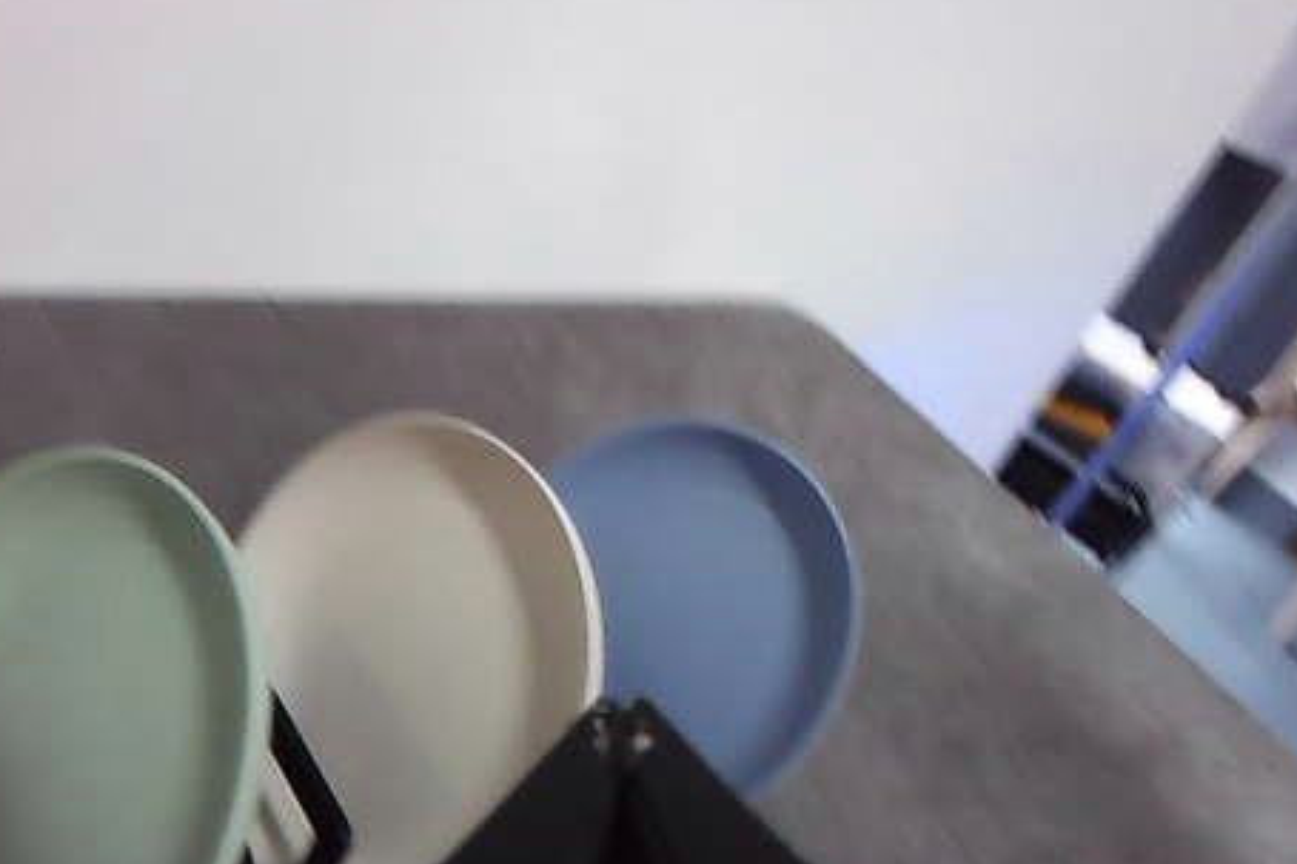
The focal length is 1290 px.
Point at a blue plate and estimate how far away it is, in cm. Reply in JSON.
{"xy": [716, 537], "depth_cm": 61.5}
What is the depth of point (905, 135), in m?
1.19
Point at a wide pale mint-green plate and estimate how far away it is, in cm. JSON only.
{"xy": [58, 694], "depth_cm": 43.8}
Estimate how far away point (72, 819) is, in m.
0.42
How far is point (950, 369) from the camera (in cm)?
155.2
